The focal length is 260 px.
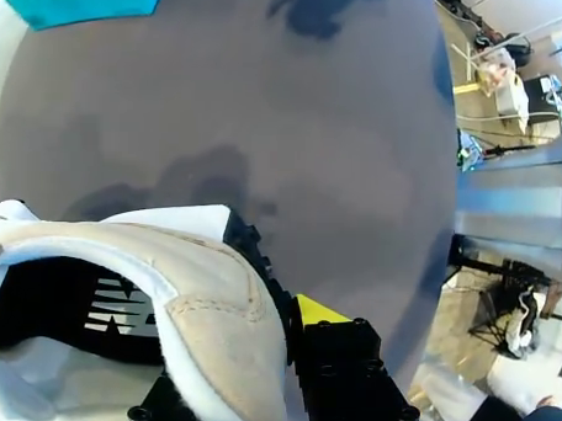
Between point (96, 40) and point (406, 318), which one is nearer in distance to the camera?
point (96, 40)

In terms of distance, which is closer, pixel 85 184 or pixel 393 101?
pixel 85 184

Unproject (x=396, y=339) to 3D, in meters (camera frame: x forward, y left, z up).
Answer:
(0.450, -0.235, -0.266)

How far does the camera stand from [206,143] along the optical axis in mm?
353

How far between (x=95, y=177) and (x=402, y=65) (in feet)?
1.93

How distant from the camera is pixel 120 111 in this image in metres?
0.32

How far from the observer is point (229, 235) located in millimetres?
120

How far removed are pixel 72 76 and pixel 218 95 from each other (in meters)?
0.27

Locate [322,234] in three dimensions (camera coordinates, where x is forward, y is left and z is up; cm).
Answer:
(39.9, -6.4, -3.7)

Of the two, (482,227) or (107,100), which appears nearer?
(107,100)

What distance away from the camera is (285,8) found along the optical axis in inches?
14.42

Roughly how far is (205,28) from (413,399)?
2.13 metres

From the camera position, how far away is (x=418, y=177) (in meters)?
0.44

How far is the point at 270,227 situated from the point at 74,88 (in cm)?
40.4

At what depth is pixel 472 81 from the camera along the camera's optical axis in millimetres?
1463

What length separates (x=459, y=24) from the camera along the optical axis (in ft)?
4.72

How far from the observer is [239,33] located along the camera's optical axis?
1.156 ft
